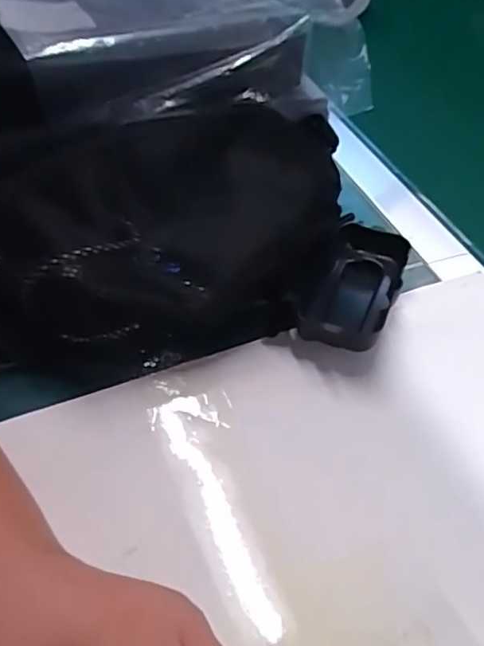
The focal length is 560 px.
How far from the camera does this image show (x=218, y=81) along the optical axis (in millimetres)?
398

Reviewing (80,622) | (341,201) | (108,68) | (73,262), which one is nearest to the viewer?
(80,622)

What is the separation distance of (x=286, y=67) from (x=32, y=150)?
18.8 centimetres

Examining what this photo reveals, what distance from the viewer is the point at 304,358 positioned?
13.07 inches

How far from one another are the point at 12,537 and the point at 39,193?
7.90 inches

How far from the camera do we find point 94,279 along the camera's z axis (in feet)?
0.997

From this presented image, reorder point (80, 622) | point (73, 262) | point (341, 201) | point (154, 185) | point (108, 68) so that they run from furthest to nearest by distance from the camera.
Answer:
point (341, 201) → point (108, 68) → point (154, 185) → point (73, 262) → point (80, 622)

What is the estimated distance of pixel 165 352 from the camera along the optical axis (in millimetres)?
325

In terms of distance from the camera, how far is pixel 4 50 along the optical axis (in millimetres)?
359

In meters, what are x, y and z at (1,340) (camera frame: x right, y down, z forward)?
(-0.131, 0.010, 0.313)

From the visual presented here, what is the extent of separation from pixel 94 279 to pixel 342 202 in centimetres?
20.1

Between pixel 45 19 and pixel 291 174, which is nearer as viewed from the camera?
pixel 291 174

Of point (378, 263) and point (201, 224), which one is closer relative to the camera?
point (201, 224)

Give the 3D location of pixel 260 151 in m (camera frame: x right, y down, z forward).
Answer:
(0.012, -0.105, 0.357)

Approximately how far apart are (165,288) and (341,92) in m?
0.245

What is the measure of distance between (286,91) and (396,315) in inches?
7.60

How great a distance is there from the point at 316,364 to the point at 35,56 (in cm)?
24.0

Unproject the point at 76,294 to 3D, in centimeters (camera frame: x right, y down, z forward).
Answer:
(-8.8, -1.5, 30.7)

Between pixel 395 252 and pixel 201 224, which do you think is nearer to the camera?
pixel 201 224

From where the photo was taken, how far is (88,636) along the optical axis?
15.3 centimetres

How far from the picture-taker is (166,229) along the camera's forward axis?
32.4cm

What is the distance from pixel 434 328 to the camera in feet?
1.156

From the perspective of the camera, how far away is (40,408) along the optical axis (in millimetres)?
298
